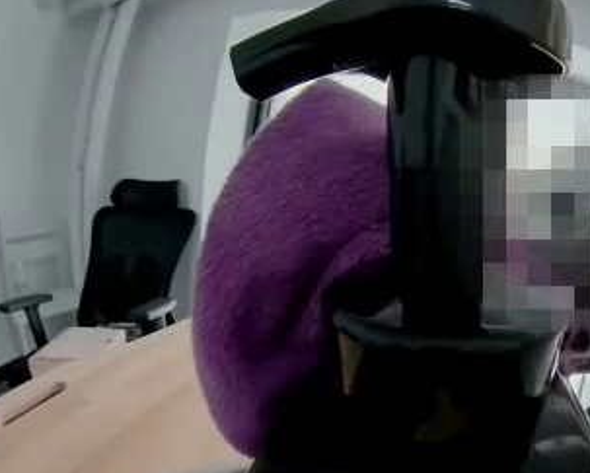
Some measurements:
Question: Which is farther from the spot the photo was taken from, the point at (238, 90) or the point at (162, 333)?
Answer: point at (238, 90)

Question: Camera-to-point at (215, 162) range in feet? Just the number.
Answer: 4.8

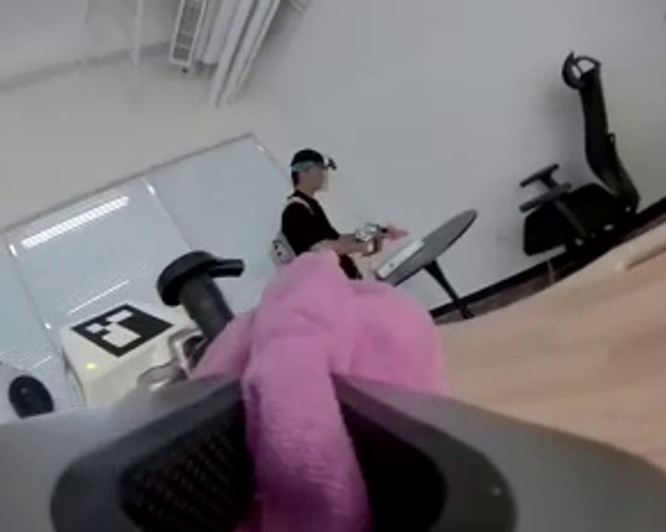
Question: Camera-to-point at (398, 190) range in feet? Just the number.
Answer: 8.4

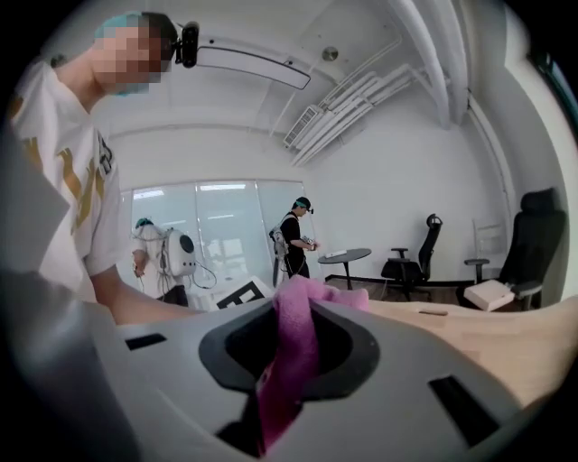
Question: Camera-to-point at (349, 167) range in feet? Just the number.
Answer: 7.2

